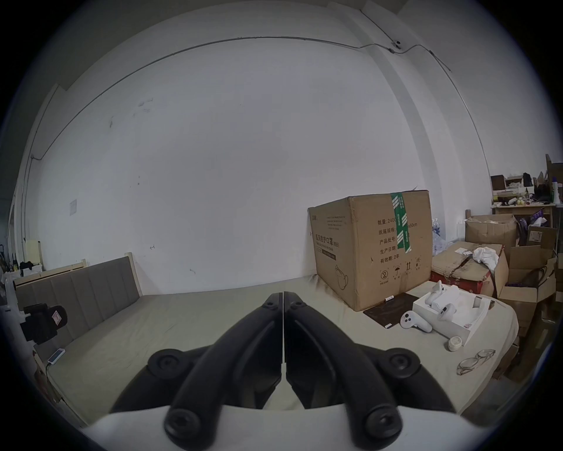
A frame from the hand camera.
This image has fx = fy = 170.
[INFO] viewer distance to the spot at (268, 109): 116.0 centimeters
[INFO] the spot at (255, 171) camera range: 116.3 centimeters
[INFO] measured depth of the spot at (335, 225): 77.8 centimeters
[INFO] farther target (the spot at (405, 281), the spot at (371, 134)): the spot at (371, 134)
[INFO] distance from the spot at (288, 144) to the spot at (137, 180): 131.1 centimeters
